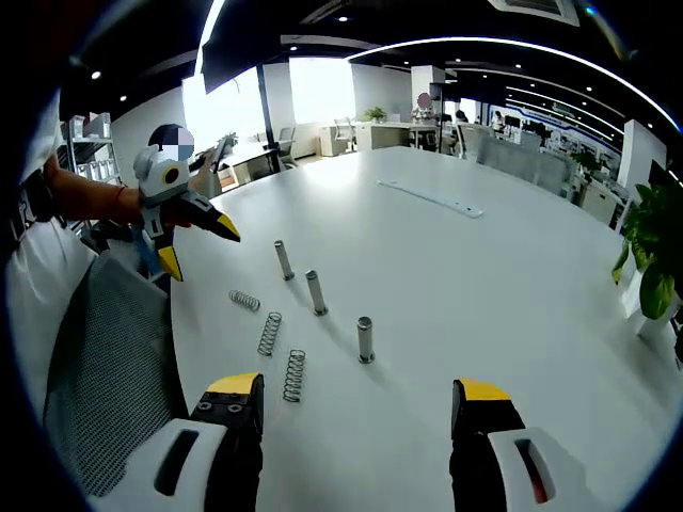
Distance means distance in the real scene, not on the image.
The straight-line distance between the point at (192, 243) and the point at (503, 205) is 78.0 centimeters.
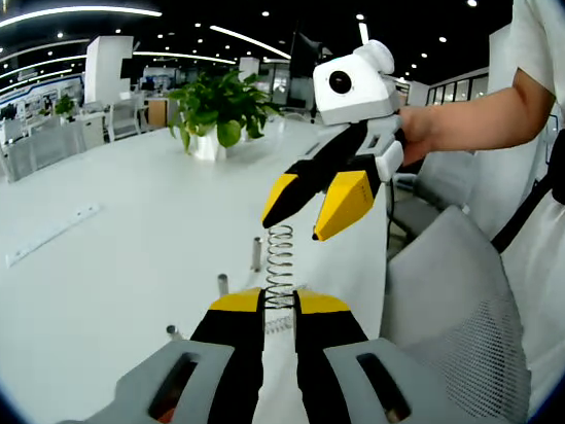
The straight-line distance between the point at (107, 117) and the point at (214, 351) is 323.5 centimeters.
